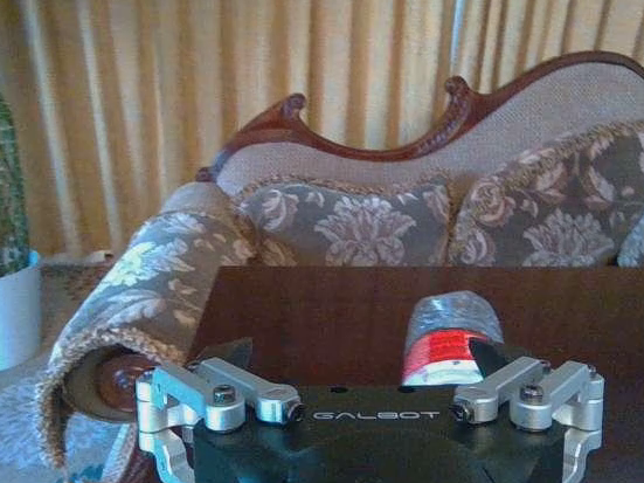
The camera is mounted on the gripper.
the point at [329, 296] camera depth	440 mm
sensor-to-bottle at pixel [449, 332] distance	282 mm
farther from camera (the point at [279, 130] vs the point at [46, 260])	The point at [46, 260]
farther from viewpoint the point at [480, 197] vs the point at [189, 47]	The point at [189, 47]
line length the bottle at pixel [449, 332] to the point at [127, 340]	621 mm
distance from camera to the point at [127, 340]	753 mm
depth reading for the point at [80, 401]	844 mm
